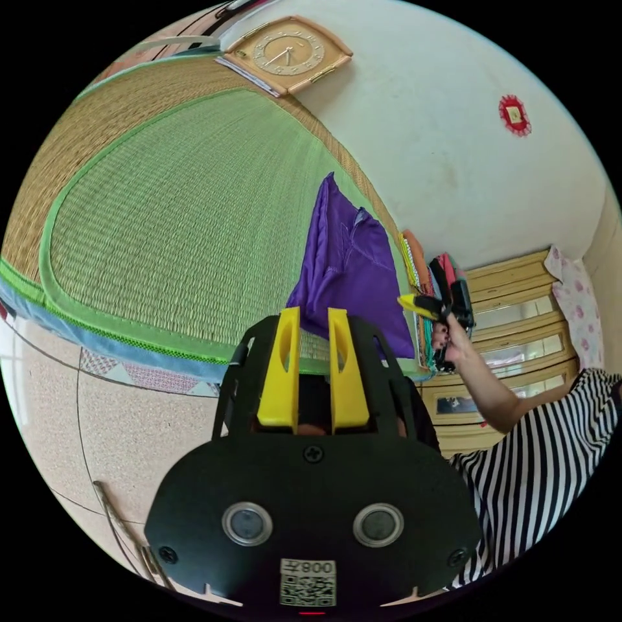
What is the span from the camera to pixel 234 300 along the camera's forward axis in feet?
0.543

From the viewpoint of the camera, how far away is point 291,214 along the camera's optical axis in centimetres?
26.7

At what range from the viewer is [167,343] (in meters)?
0.111

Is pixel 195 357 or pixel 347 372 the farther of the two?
pixel 195 357

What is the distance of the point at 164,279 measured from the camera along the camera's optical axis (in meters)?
0.117

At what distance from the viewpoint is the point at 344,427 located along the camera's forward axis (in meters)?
0.061

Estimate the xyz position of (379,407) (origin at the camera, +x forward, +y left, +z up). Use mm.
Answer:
(64, -26, -36)

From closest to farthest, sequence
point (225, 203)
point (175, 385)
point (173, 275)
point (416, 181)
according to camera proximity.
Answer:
1. point (173, 275)
2. point (225, 203)
3. point (175, 385)
4. point (416, 181)

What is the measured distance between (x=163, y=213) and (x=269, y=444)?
19.7 centimetres

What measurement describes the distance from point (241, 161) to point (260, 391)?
30.8cm

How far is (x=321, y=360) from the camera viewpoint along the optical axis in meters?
0.239

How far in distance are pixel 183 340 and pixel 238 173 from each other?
0.231m

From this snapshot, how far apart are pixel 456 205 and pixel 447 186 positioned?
17.6cm

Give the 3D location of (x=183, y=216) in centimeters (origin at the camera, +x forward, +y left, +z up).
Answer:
(13.3, 12.6, 9.7)

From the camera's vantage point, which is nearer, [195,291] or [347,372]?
[347,372]

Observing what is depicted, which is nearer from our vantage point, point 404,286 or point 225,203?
point 225,203

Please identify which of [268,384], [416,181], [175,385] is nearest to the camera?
[268,384]

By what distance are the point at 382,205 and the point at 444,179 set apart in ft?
1.319

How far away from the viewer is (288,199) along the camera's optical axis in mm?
270

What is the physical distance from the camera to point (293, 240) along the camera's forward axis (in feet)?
0.859

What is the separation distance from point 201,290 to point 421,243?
149.5 centimetres

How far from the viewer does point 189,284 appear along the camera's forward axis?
0.134m

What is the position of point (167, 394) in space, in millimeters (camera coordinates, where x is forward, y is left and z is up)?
(441, 471, -253)
